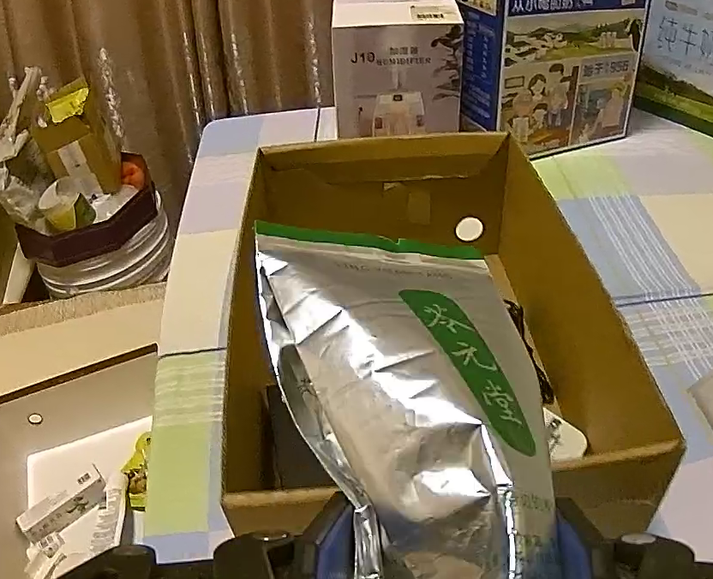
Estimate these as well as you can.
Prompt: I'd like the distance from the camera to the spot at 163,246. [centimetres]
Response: ~127.7 centimetres

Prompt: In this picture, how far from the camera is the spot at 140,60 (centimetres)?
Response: ~161.4 centimetres

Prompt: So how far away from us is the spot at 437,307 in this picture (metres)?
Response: ~0.167 metres

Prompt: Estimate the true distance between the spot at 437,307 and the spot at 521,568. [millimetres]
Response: ~73 millimetres

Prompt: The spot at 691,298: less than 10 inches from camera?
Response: no

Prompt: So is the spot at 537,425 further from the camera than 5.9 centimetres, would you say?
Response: yes

